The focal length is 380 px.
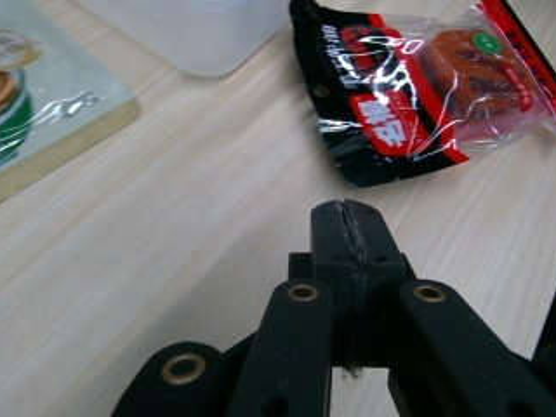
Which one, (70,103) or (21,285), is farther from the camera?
(70,103)

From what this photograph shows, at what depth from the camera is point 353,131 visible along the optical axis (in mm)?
184

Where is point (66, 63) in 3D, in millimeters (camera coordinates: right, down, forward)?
(-102, -70, 191)

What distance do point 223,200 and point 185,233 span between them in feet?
0.074

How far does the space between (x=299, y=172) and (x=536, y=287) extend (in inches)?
5.03

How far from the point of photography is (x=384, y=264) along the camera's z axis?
7.4cm

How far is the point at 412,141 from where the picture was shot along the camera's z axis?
0.184 metres

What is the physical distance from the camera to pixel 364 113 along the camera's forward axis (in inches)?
7.51

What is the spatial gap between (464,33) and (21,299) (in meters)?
0.256

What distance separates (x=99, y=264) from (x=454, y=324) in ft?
0.461

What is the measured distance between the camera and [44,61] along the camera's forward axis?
188 millimetres

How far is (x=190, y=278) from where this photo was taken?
15.9cm

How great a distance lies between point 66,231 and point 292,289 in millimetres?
129

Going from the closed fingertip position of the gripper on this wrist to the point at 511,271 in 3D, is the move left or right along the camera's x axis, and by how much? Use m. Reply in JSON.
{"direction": "right", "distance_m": 0.095}

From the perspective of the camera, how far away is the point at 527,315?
0.543ft

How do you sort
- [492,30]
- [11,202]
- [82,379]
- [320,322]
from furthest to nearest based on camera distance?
1. [492,30]
2. [11,202]
3. [82,379]
4. [320,322]

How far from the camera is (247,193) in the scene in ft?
0.583

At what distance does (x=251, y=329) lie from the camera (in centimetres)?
15.3

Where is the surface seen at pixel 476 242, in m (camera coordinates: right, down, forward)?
(0.099, 0.017, 0.179)

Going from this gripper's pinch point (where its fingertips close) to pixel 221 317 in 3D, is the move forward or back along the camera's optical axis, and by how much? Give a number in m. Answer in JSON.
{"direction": "forward", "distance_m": 0.041}

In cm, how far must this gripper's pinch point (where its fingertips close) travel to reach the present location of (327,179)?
7.6

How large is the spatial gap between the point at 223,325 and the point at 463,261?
4.51 inches

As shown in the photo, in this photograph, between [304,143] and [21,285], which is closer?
[21,285]

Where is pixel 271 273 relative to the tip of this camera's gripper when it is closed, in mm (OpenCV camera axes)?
(-21, 20, 51)

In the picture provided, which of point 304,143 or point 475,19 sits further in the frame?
point 475,19

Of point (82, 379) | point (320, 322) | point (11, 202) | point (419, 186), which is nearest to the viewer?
point (320, 322)

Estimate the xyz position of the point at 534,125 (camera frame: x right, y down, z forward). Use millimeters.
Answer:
(147, -48, 204)
